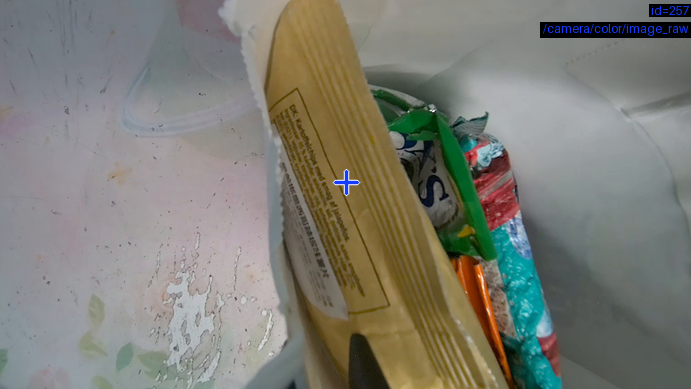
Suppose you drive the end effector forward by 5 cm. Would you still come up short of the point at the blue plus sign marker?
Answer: No.
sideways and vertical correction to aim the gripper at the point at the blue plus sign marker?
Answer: 1 cm to the right and 4 cm up, roughly.
